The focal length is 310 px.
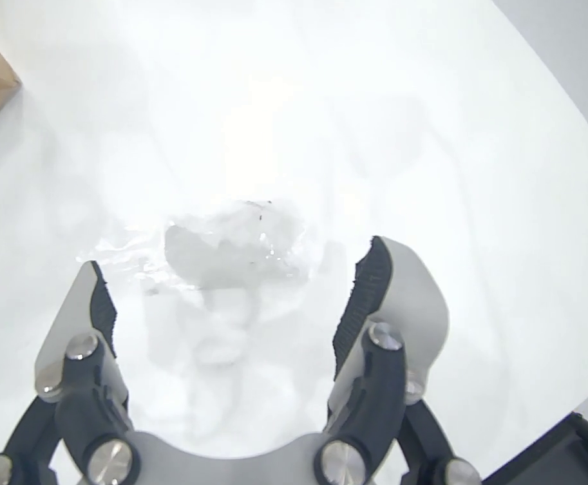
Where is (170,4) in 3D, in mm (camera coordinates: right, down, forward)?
(-58, -115, 138)

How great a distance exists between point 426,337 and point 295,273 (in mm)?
86

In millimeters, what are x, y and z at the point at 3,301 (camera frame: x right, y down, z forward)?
(-174, 35, 150)

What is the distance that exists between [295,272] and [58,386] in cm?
11.5

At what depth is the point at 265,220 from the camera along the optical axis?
157 mm

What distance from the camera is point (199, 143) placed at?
0.148 meters

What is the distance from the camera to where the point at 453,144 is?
0.528 ft

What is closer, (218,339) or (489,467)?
(218,339)

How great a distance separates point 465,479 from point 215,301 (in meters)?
0.125

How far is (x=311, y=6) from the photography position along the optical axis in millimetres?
145

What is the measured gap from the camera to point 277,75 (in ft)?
0.484

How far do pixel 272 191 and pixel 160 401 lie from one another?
0.459 ft

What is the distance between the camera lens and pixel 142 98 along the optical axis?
14.2 cm

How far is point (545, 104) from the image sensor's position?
16.4cm

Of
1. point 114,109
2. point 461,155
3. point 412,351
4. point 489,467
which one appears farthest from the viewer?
point 489,467

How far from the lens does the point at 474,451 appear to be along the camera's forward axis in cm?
18.6

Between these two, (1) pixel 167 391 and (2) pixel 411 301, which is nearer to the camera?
(2) pixel 411 301

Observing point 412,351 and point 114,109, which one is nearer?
point 412,351

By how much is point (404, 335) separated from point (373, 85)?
0.121m

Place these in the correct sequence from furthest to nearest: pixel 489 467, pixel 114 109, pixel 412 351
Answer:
pixel 489 467
pixel 114 109
pixel 412 351

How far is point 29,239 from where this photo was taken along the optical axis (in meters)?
0.147

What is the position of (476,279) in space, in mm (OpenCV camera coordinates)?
(93, 20, 171)

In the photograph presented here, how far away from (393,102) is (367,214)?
5.5cm
